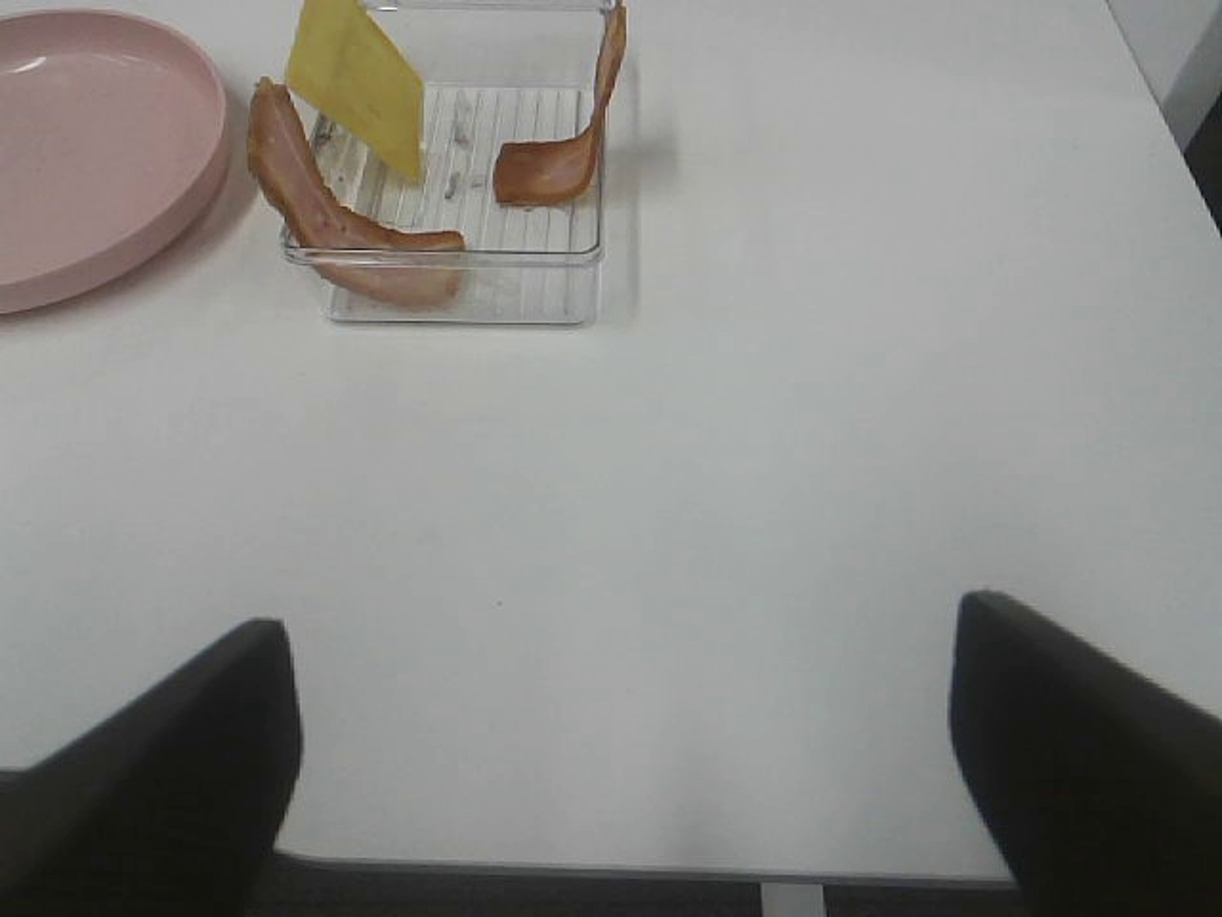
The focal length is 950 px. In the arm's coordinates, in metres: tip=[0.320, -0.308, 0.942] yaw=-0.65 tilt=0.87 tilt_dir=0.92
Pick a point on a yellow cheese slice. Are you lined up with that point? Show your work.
Yellow cheese slice: at (350, 71)
Where the gripper would land if it went straight down: (591, 842)
Gap right in the image ~ -0.114 m
Gap up in the image ~ 0.334 m
Image right, in the arm's axes = (cos(yaw), sin(yaw)) = (cos(-0.65), sin(-0.65)) = (0.796, -0.605)
Image up, in the arm's axes = (-sin(yaw), cos(yaw)) = (0.605, 0.796)
Move = gap right * image right + gap up * image up = -0.114 * (0.796, -0.605) + 0.334 * (0.605, 0.796) = (0.111, 0.335) m
Goal = tip + move = (0.320, -0.308) + (0.111, 0.335) = (0.431, 0.027) m
Distance to move = sqrt(0.111**2 + 0.335**2) = 0.353 m
Lined up (within 0.02 m)? 0.353 >= 0.02, so no
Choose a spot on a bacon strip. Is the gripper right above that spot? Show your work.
Bacon strip: at (319, 220)
Where the gripper would land if it went straight down: (591, 842)
Gap right in the image ~ -0.114 m
Gap up in the image ~ 0.236 m
Image right, in the arm's axes = (cos(yaw), sin(yaw)) = (cos(-0.65), sin(-0.65)) = (0.796, -0.605)
Image up, in the arm's axes = (-sin(yaw), cos(yaw)) = (0.605, 0.796)
Move = gap right * image right + gap up * image up = -0.114 * (0.796, -0.605) + 0.236 * (0.605, 0.796) = (0.052, 0.257) m
Goal = tip + move = (0.320, -0.308) + (0.052, 0.257) = (0.372, -0.051) m
Distance to move = sqrt(0.052**2 + 0.257**2) = 0.262 m
Lined up (within 0.02 m)? 0.262 >= 0.02, so no
